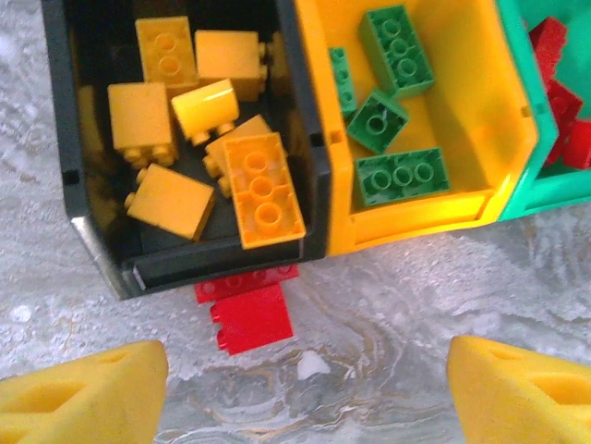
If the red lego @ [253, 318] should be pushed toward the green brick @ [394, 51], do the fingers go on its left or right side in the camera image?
left
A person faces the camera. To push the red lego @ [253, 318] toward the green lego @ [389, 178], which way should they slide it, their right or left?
left
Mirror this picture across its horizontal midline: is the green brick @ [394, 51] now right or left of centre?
right
